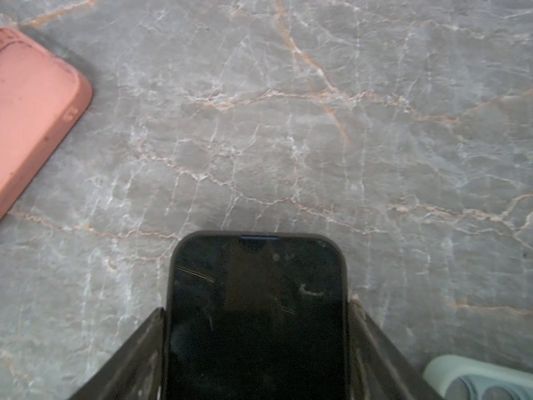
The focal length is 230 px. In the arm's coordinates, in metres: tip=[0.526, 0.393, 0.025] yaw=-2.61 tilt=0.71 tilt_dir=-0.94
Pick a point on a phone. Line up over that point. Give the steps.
Phone: at (256, 334)
Spot straight below the gripper: (252, 320)
Error right in the image ≈ 0.002 m
Error up in the image ≈ -0.002 m
Image right, in the arm's axes = (cos(yaw), sin(yaw)) = (cos(-2.61), sin(-2.61)) = (-0.862, -0.507)
Image up, in the arm's axes = (-sin(yaw), cos(yaw)) = (0.507, -0.862)
Move = error right × image right + error up × image up = 0.002 × (-0.862, -0.507) + (-0.002) × (0.507, -0.862) = (-0.003, 0.001) m
Goal = tip + move = (0.526, 0.393) + (-0.003, 0.001) = (0.523, 0.394) m
Length of the move = √((-0.003)² + 0.001²) = 0.003 m
Already lined up (within 0.02 m)? 0.003 < 0.02, so yes
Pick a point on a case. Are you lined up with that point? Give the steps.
Case: at (18, 100)
Spot straight below the gripper: (252, 320)
Error right in the image ≈ -0.134 m
Error up in the image ≈ 0.104 m
Image right, in the arm's axes = (cos(yaw), sin(yaw)) = (cos(-2.61), sin(-2.61)) = (-0.862, -0.507)
Image up, in the arm's axes = (-sin(yaw), cos(yaw)) = (0.507, -0.862)
Move = error right × image right + error up × image up = -0.134 × (-0.862, -0.507) + 0.104 × (0.507, -0.862) = (0.168, -0.022) m
Goal = tip + move = (0.526, 0.393) + (0.168, -0.022) = (0.694, 0.371) m
Length of the move = √(0.168² + (-0.022)²) = 0.169 m
Lined up (within 0.02 m)? 0.169 ≥ 0.02, so no
